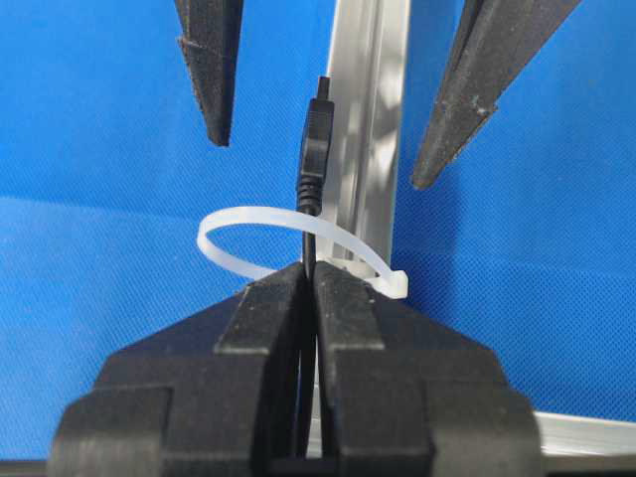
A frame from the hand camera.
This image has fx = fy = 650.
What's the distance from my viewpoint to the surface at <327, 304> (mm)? 114 millimetres.
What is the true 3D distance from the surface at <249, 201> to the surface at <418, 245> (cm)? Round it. 7 centimetres.
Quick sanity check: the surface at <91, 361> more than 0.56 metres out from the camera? No.
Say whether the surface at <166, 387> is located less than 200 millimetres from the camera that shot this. Yes.
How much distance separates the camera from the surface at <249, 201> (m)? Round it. 0.25 metres.
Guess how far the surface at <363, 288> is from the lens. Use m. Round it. 0.13 metres.
